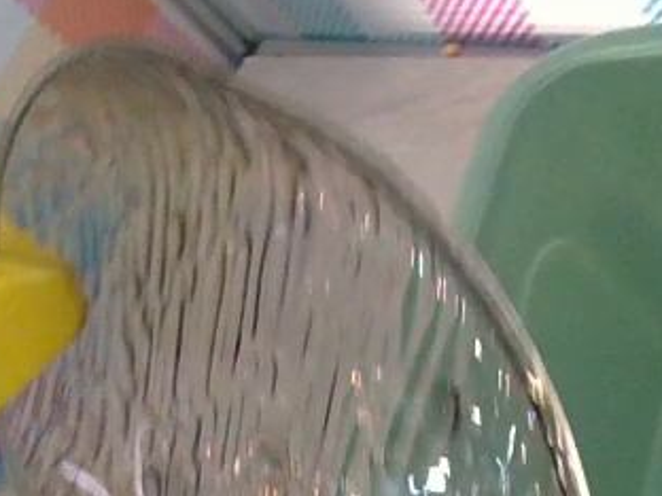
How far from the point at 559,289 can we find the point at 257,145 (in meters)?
0.218

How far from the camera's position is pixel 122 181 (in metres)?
0.164

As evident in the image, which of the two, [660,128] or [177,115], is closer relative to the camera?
[177,115]

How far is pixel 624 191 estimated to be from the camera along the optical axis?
35.0 centimetres

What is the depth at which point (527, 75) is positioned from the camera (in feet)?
1.041

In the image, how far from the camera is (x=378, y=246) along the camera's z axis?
0.437ft

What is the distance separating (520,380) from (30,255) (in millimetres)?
112

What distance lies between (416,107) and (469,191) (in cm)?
34.3

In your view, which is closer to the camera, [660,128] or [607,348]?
[660,128]

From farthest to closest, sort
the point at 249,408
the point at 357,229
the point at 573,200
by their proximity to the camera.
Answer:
the point at 573,200 > the point at 249,408 > the point at 357,229

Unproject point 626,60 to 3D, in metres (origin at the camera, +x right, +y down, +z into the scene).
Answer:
(0.105, -0.066, 0.297)

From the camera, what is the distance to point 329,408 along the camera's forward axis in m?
0.148

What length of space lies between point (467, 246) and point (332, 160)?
0.165 m

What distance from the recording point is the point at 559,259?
332 millimetres

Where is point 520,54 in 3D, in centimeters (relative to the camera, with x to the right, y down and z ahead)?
(13.8, -14.0, 61.1)

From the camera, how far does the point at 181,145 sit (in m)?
0.152

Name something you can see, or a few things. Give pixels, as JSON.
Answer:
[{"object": "clear ribbed plate", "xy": [283, 401]}]

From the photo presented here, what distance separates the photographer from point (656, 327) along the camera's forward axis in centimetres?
40.7
